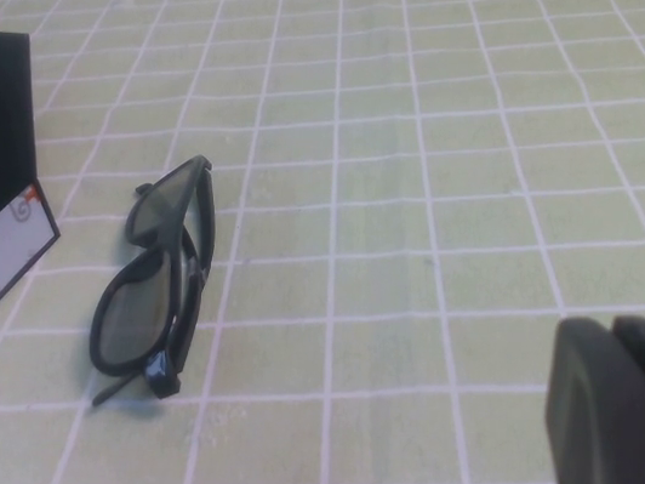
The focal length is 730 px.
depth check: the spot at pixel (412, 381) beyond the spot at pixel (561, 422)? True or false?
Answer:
True.
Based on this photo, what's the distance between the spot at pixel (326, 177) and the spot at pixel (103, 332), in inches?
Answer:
Approximately 6.1 inches.
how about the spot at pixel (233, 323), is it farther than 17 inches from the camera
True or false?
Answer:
False.
